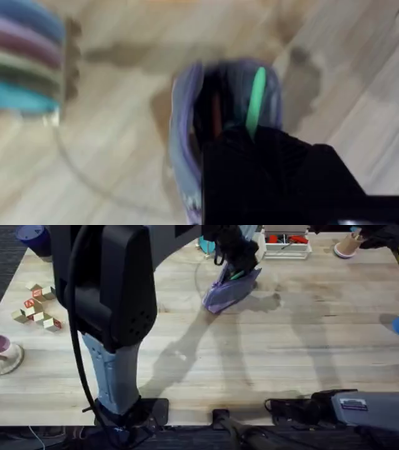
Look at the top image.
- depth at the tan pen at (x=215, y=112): 23.2 cm
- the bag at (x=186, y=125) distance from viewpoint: 19.3 cm
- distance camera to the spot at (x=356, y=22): 32.5 cm
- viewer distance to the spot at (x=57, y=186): 26.5 cm
